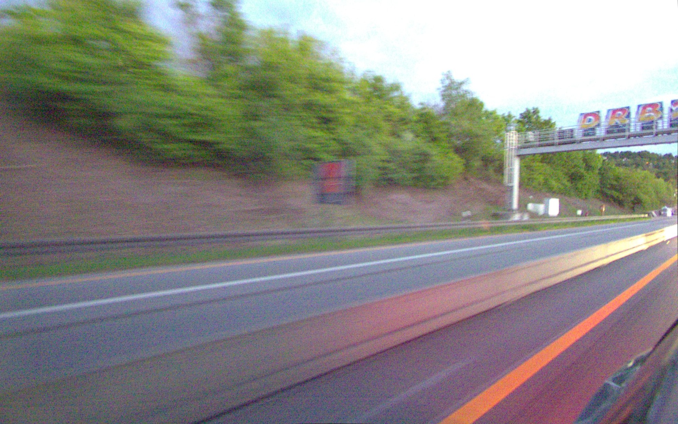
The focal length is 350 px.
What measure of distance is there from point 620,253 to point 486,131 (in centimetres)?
2828

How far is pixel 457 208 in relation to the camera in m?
28.4

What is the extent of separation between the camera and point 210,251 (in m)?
11.8

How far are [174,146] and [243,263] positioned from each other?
9319mm

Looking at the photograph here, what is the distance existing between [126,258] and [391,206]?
17296 mm

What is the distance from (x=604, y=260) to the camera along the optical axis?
9079mm

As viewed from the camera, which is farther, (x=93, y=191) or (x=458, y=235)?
(x=458, y=235)

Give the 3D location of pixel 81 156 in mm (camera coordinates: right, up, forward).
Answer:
(-10739, 2111, 14893)

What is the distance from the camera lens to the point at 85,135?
16146 mm

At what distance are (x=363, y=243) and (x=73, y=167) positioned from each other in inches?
472

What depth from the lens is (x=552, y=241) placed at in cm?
1546

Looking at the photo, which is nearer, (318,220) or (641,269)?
(641,269)

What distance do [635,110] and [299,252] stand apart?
2847 centimetres

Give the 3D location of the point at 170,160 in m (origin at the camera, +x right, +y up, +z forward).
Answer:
(-8.05, 2.23, 17.15)

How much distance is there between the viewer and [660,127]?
78.6ft

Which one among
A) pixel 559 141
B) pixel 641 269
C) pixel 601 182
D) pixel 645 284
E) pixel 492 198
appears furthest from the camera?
pixel 601 182

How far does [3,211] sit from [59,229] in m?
1.74

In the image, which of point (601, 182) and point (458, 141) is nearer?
point (458, 141)

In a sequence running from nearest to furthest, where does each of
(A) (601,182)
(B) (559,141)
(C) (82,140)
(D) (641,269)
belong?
(D) (641,269)
(C) (82,140)
(B) (559,141)
(A) (601,182)

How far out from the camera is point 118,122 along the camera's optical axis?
1580cm

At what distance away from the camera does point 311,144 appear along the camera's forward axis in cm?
2194

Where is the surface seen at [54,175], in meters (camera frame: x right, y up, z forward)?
(-10.66, 1.21, 13.35)

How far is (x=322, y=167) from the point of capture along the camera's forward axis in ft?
56.7
